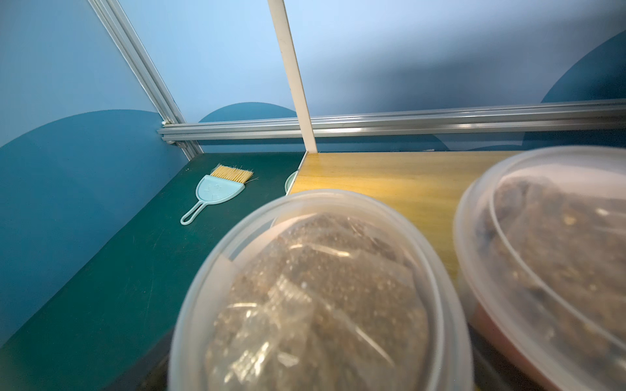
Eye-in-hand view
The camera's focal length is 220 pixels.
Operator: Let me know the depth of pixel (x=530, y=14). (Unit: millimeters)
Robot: 293 millimeters
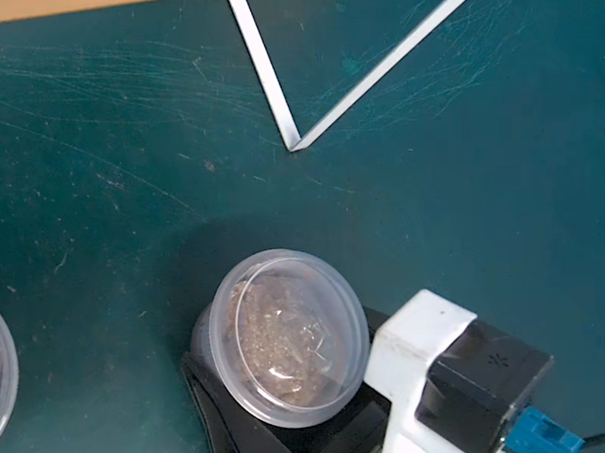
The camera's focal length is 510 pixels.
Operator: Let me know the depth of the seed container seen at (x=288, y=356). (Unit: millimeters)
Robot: 240 millimeters
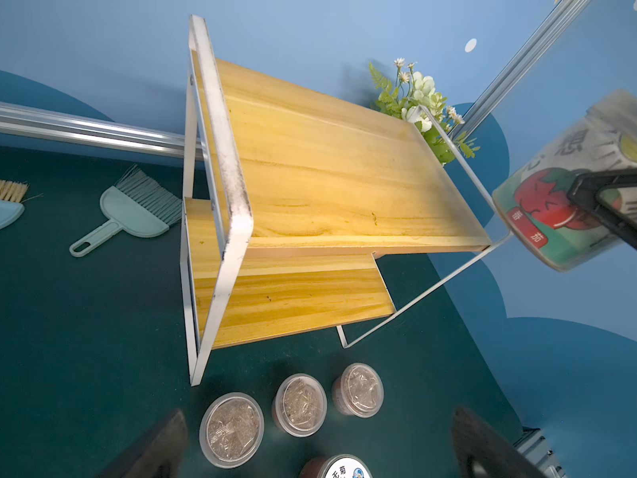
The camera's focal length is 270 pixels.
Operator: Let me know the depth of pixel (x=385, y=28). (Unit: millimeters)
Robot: 511 millimeters
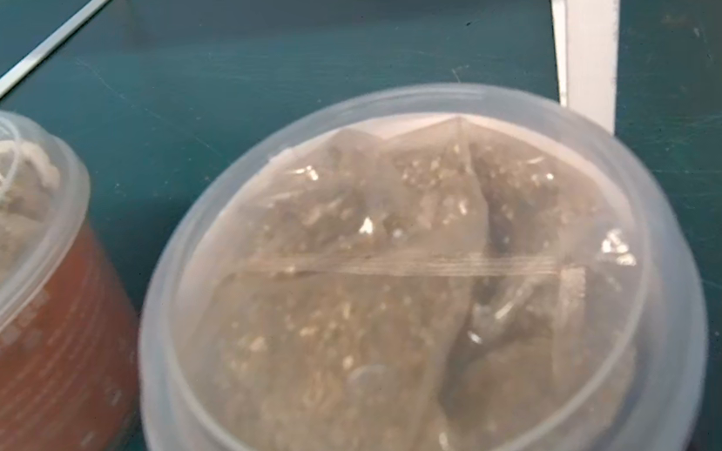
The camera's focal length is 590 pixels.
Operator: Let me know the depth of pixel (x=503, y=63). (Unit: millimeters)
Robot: 230 millimeters
